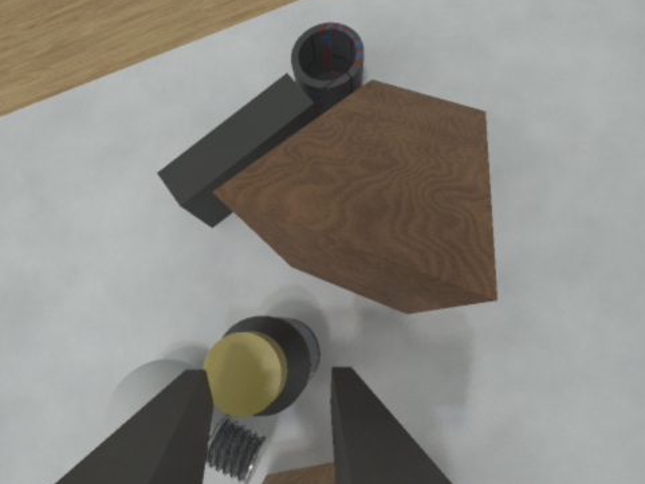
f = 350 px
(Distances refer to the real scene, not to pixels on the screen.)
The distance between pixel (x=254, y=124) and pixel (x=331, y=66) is 3 in.
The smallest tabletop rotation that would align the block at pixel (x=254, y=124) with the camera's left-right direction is 37°.
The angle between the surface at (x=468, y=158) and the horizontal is 44°.
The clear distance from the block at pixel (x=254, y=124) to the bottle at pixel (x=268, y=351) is 3 in.
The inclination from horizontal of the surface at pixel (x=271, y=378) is 0°.
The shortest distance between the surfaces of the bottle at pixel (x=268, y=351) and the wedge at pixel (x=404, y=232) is 1 in.
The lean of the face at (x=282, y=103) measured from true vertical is 90°.
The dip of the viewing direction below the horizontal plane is 76°.
